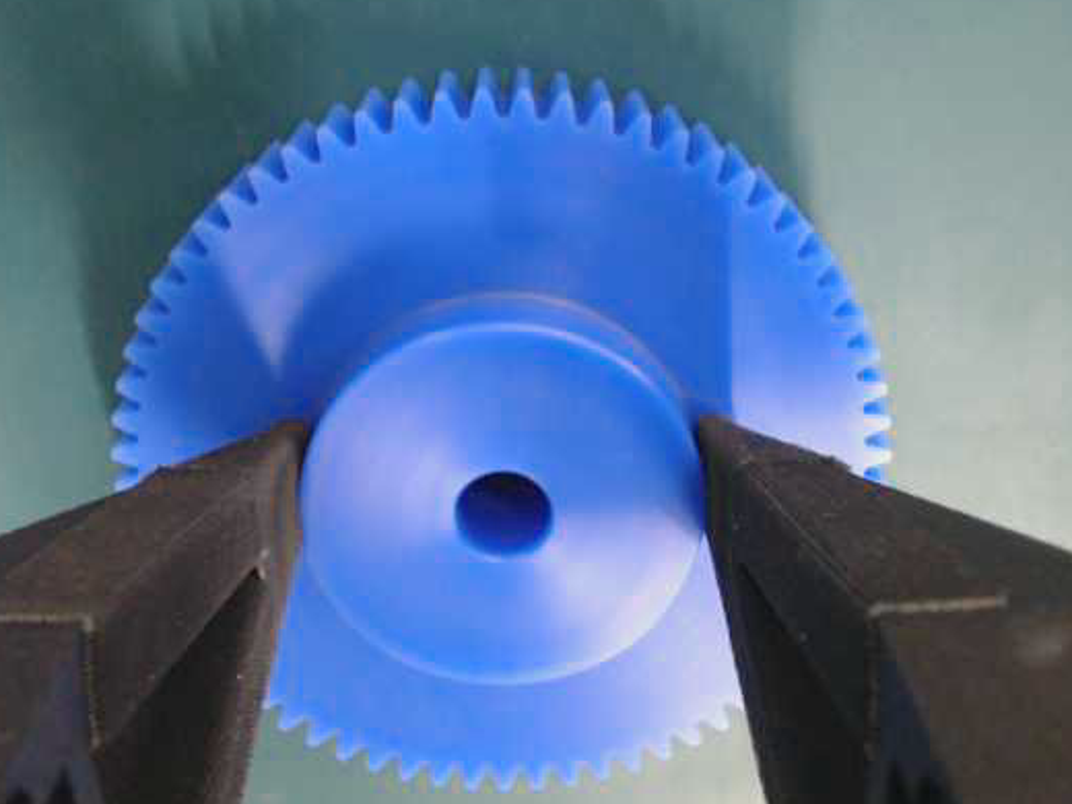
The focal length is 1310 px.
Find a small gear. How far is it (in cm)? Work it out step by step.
Location: (495, 283)
Endpoints: (300, 567), (810, 225)
Apparent size = sqrt((810 - 300)^2 + (567 - 225)^2) = 614 px
Physical size: about 7.7 cm
Distance = focal length * physical size / apparent size = 1310 * 7.7 / 614 = 16.4 cm
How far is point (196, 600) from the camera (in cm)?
12.7
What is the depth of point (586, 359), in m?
0.16
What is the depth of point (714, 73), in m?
0.17
